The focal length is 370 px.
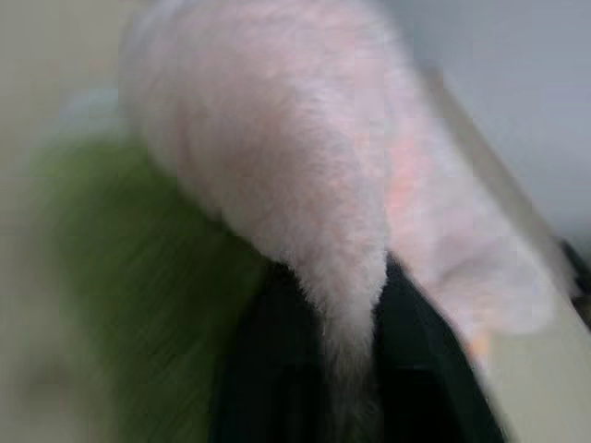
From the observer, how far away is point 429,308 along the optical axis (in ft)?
0.211

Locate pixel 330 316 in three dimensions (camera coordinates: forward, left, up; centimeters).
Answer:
(6.3, -0.6, -1.6)

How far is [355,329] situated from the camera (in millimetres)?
63

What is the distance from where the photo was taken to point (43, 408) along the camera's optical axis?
91mm

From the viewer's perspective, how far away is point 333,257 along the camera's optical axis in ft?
0.211

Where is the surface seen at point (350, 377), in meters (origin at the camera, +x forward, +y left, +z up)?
(0.062, -0.009, -0.026)

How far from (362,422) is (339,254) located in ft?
0.095

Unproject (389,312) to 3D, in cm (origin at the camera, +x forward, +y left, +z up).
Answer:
(6.2, -1.6, -1.5)

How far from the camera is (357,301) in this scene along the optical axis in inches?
2.50

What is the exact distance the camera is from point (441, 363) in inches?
2.30

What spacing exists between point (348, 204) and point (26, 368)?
0.304 ft

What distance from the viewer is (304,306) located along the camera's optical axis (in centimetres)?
6.3

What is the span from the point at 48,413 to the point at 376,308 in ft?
0.287

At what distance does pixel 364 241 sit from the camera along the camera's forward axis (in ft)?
0.213

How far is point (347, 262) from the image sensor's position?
6.4 cm
